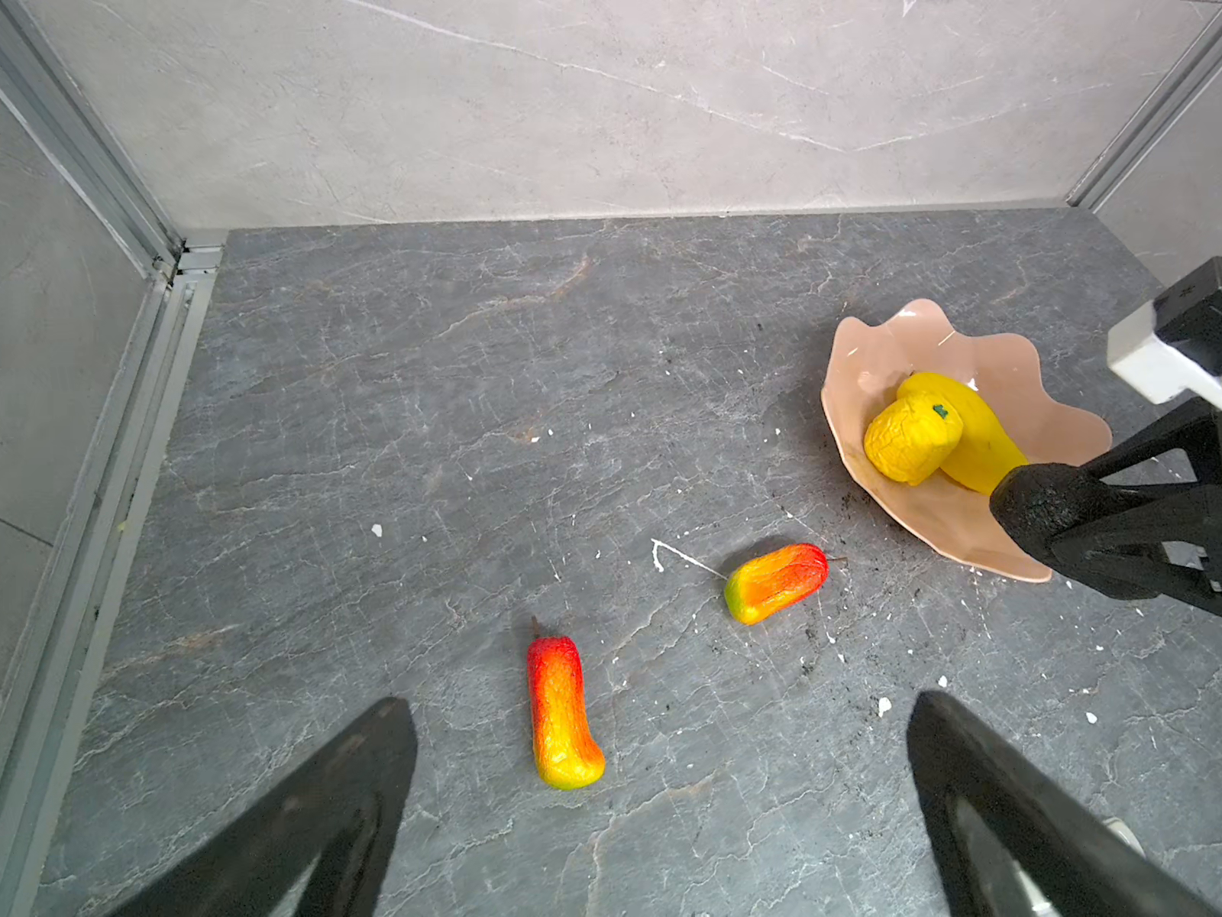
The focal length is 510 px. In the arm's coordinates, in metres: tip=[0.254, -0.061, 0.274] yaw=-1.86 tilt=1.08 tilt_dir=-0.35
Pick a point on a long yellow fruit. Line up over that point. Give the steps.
Long yellow fruit: at (982, 460)
Where the gripper would land: (608, 802)
Error right in the picture ≈ 0.297 m
Error up in the picture ≈ 0.218 m
Picture right, in the arm's axes = (cos(yaw), sin(yaw)) = (cos(-1.86), sin(-1.86)) = (-0.285, -0.958)
Picture up, in the arm's axes = (-sin(yaw), cos(yaw)) = (0.958, -0.285)
Move = error right × picture right + error up × picture up = 0.297 × (-0.285, -0.958) + 0.218 × (0.958, -0.285) = (0.124, -0.347) m
Goal = tip + move = (0.254, -0.061) + (0.124, -0.347) = (0.378, -0.408) m
Distance to move = √(0.124² + (-0.347)²) = 0.368 m
Lined up to begin with (within 0.02 m)? 0.368 ≥ 0.02, so no
